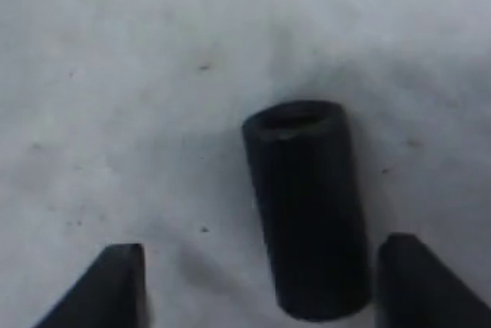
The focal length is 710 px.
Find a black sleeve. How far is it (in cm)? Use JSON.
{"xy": [306, 206], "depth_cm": 12.3}
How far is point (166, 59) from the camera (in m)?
0.14
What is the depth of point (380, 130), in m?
0.13
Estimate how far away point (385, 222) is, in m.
0.14
